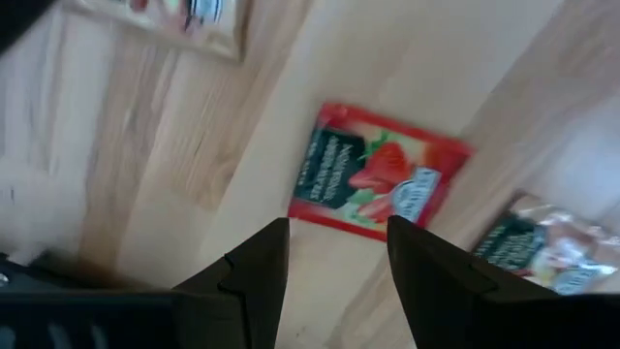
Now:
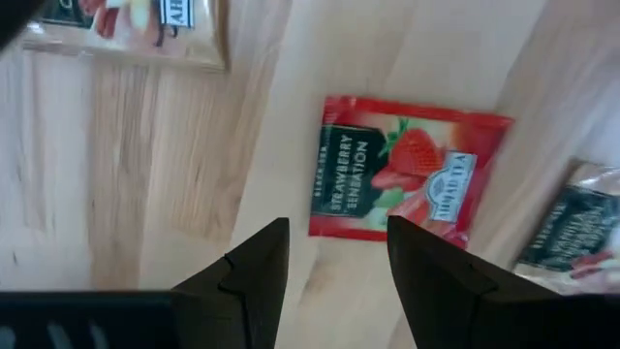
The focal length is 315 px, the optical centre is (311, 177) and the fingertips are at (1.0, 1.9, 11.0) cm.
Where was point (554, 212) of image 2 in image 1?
[494, 231]
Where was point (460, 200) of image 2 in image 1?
[420, 208]
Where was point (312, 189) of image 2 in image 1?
[296, 178]
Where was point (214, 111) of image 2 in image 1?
[223, 94]
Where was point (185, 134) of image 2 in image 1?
[193, 110]
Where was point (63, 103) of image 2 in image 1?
[85, 63]
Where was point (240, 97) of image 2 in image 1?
[248, 87]
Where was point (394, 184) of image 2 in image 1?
[367, 186]
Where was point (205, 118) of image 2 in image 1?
[214, 100]
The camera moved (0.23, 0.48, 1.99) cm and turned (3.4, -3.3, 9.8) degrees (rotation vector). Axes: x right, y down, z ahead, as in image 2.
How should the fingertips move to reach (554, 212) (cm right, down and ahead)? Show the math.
In image 1: (494, 231)
Lens distortion: small, but there's too little parallax to triangulate reliably
Depth by eye ≈ 14.4 cm
Right of the camera ≈ 11.3 cm
Down from the camera ≈ 1.6 cm
Offset = (right, down, depth) - fingertips = (11.3, 1.6, 14.4) - (1.0, 1.9, 11.0) = (10.3, -0.3, 3.4) cm
If I closed now, would that point be between the fingertips? no
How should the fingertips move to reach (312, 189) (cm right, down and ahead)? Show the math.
In image 1: (296, 178)
Lens distortion: small
With the camera's turn undone = (296, 178) rotated by (-3.4, 3.3, -9.8) degrees = (316, 198)
Parallax in y = 198 - 189 = 9 px, too small to triangulate
Depth by eye ≈ 14.3 cm
Right of the camera = (x - centre x) * depth / focal length = (312 - 311) * 14.3 / 315 = 0.0 cm
Down from the camera = (y - centre y) * depth / focal length = (189 - 177) * 14.3 / 315 = 0.5 cm
Offset = (right, down, depth) - fingertips = (0.0, 0.5, 14.3) - (1.0, 1.9, 11.0) = (-1.0, -1.4, 3.3) cm
If I closed now, would that point be between the fingertips? no
